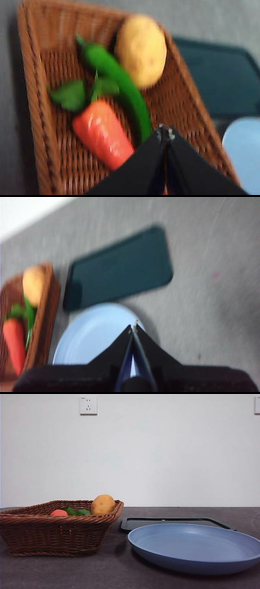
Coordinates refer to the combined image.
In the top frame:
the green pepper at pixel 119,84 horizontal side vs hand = Left
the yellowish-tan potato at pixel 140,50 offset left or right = Left 3.0 cm
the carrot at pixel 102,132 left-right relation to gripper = Left
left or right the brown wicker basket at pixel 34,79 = Left
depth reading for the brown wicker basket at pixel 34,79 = 28.4 cm
